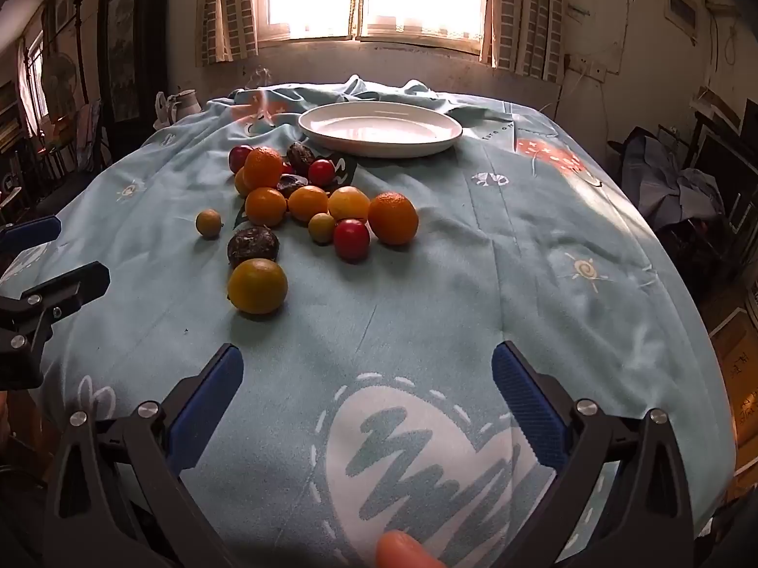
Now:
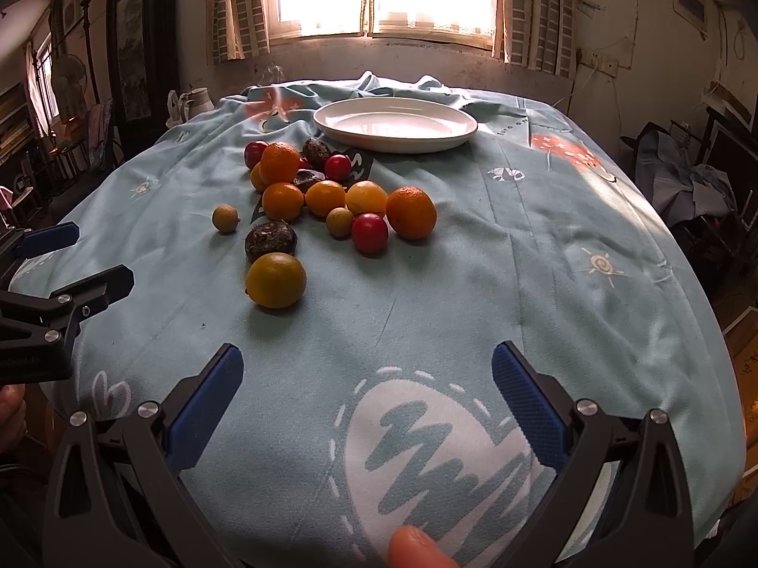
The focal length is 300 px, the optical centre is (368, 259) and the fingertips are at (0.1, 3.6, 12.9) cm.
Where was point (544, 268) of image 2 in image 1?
[527, 275]
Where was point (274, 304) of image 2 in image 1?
[256, 310]
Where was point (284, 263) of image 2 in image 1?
[266, 269]
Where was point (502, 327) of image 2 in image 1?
[483, 334]
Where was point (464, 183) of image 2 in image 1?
[447, 189]
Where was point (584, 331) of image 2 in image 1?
[567, 337]
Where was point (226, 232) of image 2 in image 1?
[210, 237]
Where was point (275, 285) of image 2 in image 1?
[257, 291]
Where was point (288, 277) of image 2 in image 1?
[269, 283]
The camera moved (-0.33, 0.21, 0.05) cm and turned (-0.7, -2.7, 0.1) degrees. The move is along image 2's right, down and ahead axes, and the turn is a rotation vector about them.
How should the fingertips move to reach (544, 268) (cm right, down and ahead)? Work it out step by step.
Same point in image 1: (527, 275)
Lens distortion: too large to triangulate
Depth by eye ≈ 19.6 cm
Right of the camera ≈ 13.1 cm
Down from the camera ≈ 0.7 cm
From the fingertips = (right, down, depth) − fingertips = (13.1, 0.7, 19.6) − (0.1, 3.6, 12.9) = (13.0, -2.9, 6.7) cm
Between the fingers? no
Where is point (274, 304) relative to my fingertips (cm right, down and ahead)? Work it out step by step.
Same point in image 1: (256, 310)
Lens distortion: small
With the camera's turn undone = (256, 310) rotated by (0.7, 2.7, -0.1) degrees = (272, 306)
Shift in x = 272 − 274 = -2 px, too small to triangulate
Depth by eye ≈ 18.7 cm
Right of the camera ≈ -6.1 cm
Down from the camera ≈ 2.9 cm
From the fingertips = (right, down, depth) − fingertips = (-6.1, 2.9, 18.7) − (0.1, 3.6, 12.9) = (-6.2, -0.7, 5.8) cm
Between the fingers? no
